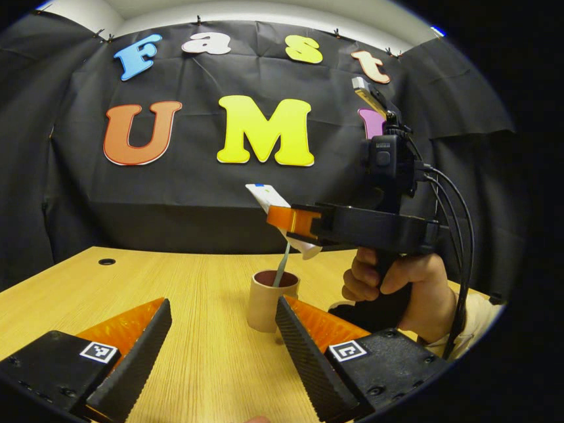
Measured from the camera, the cup at <269, 301> is 26.7cm away.
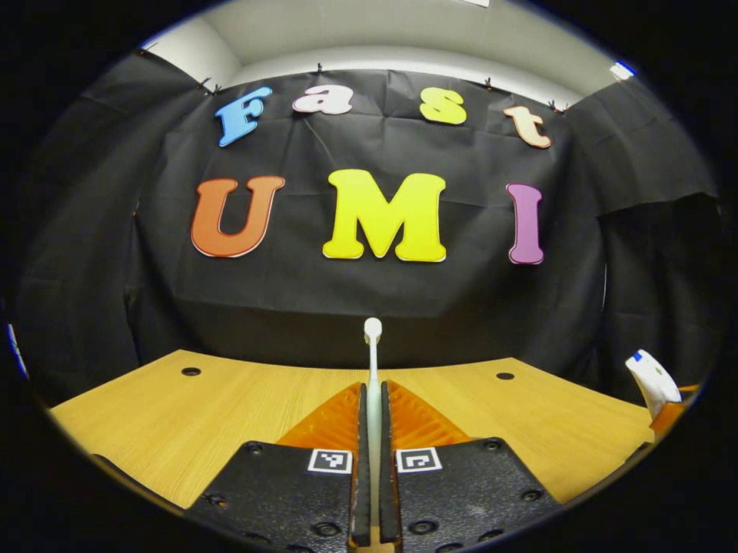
Measured from the camera, the wooden desktop at <193, 415> is 27.4cm away.
